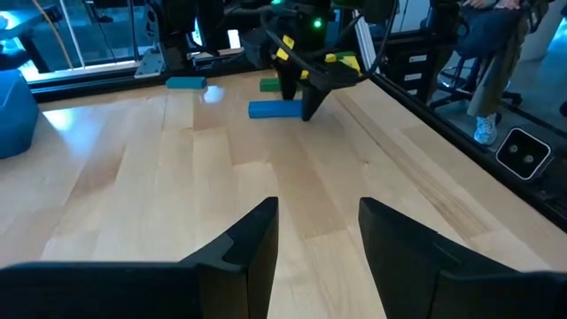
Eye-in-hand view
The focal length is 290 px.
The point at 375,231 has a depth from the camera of 3.5 inches.
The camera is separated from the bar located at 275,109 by 17.4 inches.
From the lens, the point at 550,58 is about 101.6 inches away.
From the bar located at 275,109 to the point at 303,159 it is 4.8 inches.
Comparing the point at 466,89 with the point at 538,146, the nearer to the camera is the point at 538,146.
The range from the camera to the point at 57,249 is 10.6 inches.
